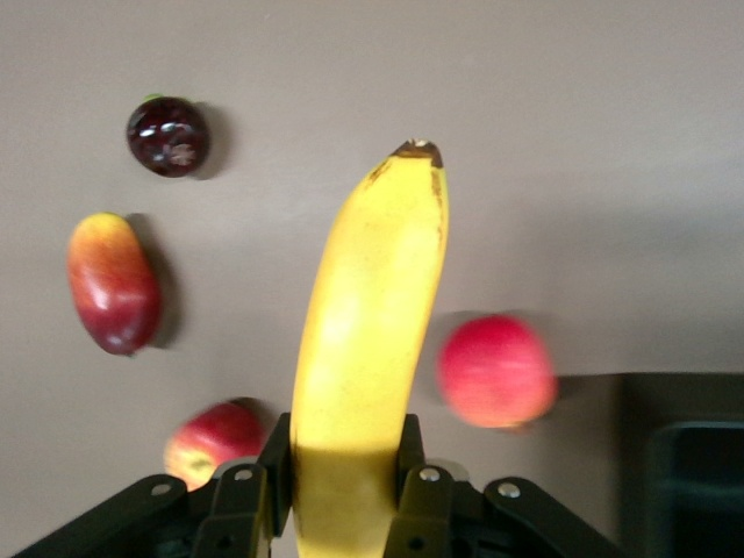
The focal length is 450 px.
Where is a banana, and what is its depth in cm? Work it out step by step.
Location: (384, 255)
Edges: (303, 337), (418, 359)
Size in pixels = √((418 − 303)² + (359 − 337)²) = 117 px
Real size ≈ 3.4 cm
Depth = focal length × real size ÷ size in pixels = 450 × 3.4 ÷ 117 = 13.1 cm
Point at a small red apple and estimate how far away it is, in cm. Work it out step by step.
Location: (496, 380)
Edges: (470, 320), (518, 426)
Size in pixels = √((518 − 470)² + (426 − 320)²) = 116 px
Real size ≈ 7.8 cm
Depth = focal length × real size ÷ size in pixels = 450 × 7.8 ÷ 116 = 30.3 cm
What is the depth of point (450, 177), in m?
0.342
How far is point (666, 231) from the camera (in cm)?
31.7
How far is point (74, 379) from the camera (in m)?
0.447
